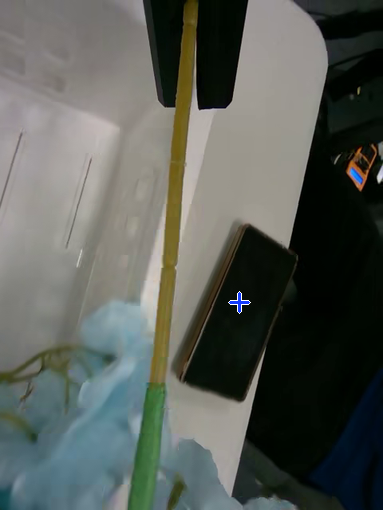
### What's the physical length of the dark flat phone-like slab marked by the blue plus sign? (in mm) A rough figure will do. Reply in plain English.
The object referred to as the dark flat phone-like slab marked by the blue plus sign is roughly 162 millimeters long.

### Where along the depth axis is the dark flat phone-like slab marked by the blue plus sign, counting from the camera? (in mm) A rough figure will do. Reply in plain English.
The camera's distance to the dark flat phone-like slab marked by the blue plus sign comes out to 307 millimeters.

